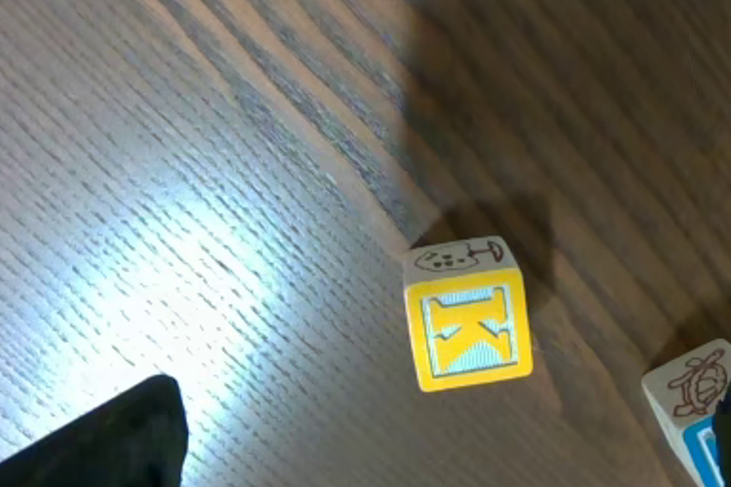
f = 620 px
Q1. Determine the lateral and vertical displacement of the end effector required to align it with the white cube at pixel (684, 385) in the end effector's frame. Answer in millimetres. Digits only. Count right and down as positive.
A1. 72, 59

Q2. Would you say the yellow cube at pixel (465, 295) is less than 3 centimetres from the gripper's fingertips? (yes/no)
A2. No

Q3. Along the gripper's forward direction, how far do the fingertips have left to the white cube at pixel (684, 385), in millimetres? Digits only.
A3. 69

